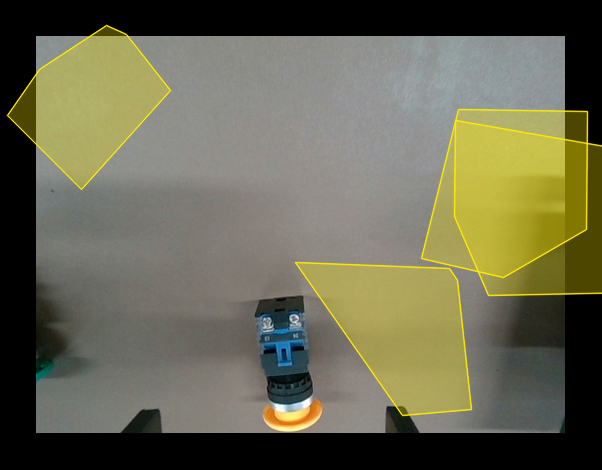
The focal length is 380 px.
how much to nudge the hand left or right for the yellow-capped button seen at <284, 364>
right by 1 mm
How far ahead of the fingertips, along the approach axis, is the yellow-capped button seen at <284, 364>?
61 mm
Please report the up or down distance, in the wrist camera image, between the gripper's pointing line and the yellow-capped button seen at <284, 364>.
up by 2 mm
